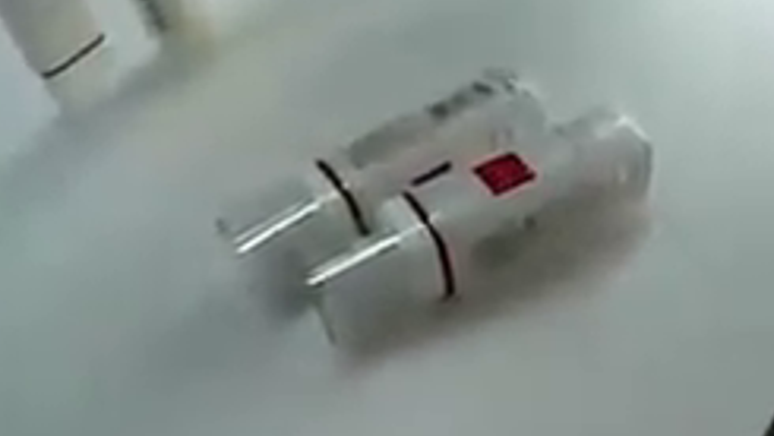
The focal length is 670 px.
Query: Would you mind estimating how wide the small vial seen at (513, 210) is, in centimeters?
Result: 3.4 centimeters
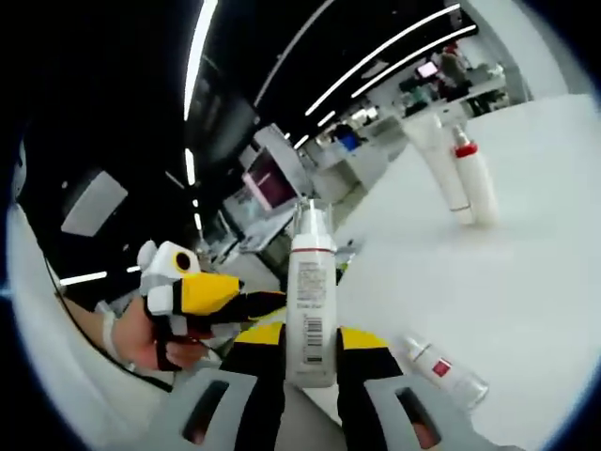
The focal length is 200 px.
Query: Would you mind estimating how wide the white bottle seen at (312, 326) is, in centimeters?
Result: 2.6 centimeters
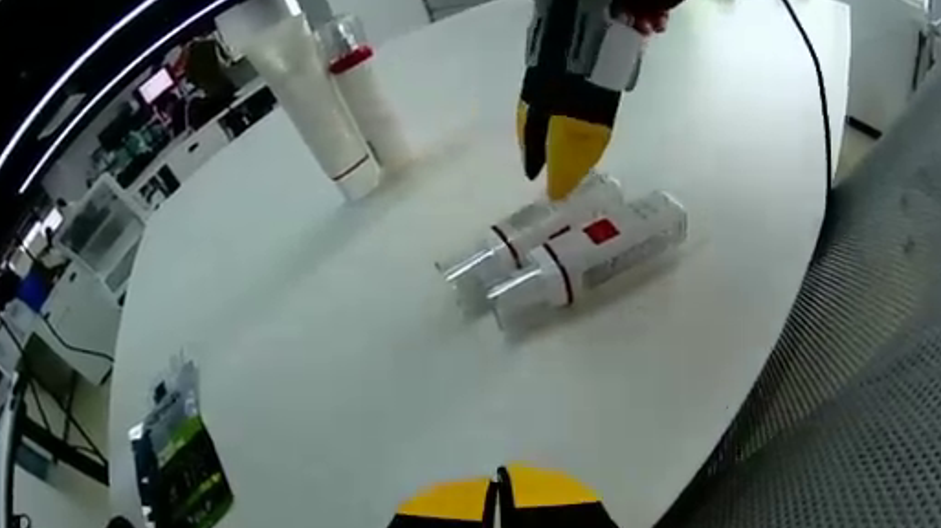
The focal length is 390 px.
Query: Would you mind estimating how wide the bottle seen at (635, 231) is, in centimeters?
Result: 3.1 centimeters
